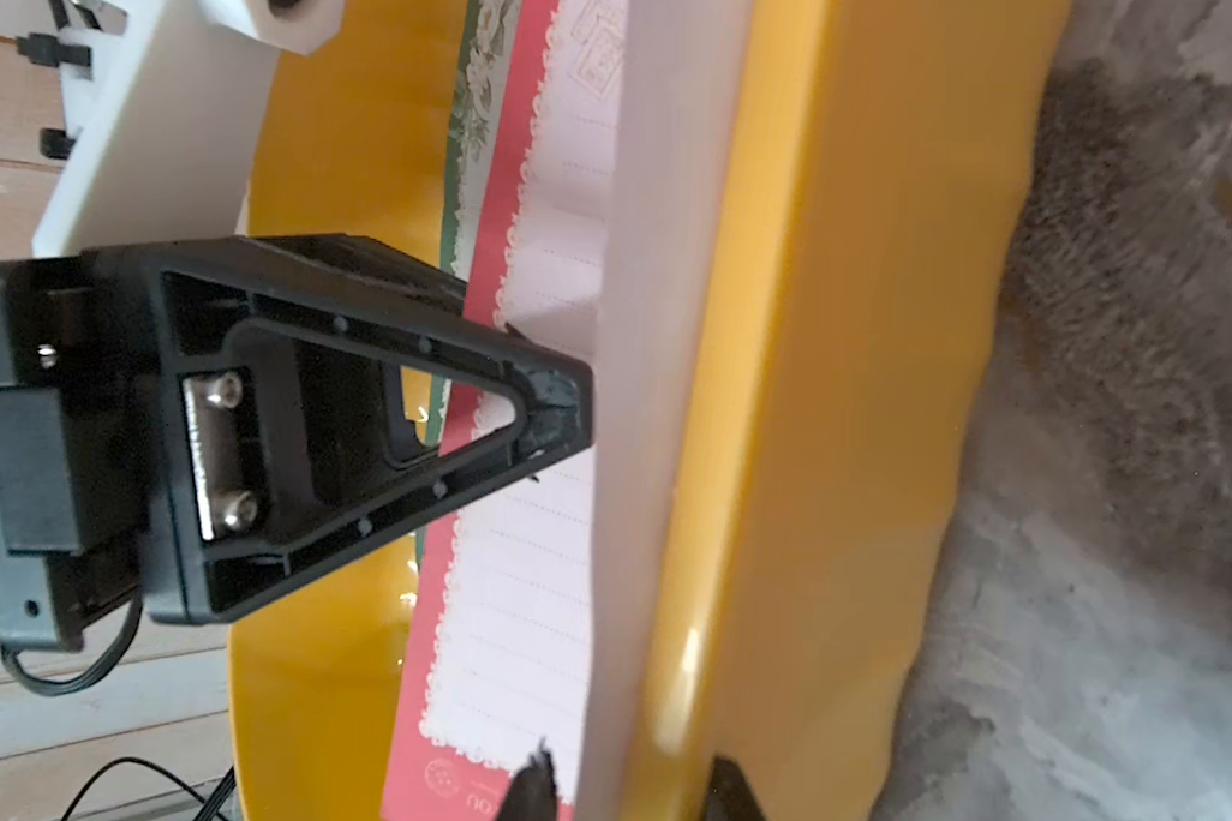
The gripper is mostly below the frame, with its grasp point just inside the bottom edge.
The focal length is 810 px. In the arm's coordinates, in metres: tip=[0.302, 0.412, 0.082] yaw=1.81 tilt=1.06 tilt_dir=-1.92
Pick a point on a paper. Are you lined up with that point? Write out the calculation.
Paper: at (497, 654)
Going straight down, the gripper lands at: (807, 752)
Offset right in the picture ≈ -0.076 m
Offset up in the picture ≈ -0.005 m, ignoring height (the point only appears above the landing spot because of the viewpoint)
Picture right, in the arm's axes = (cos(yaw), sin(yaw)) = (cos(1.81), sin(1.81)) = (-0.237, 0.972)
Picture up, in the arm's axes = (-sin(yaw), cos(yaw)) = (-0.972, -0.237)
Move = offset right · picture right + offset up · picture up = -0.076 · (-0.237, 0.972) + (-0.005) · (-0.972, -0.237) = (0.023, -0.073) m
Goal = tip + move = (0.302, 0.412) + (0.023, -0.073) = (0.325, 0.339) m
Length of the move = √(0.023² + (-0.073)²) = 0.077 m
Lined up (within 0.02 m)? 0.077 ≥ 0.02, so no
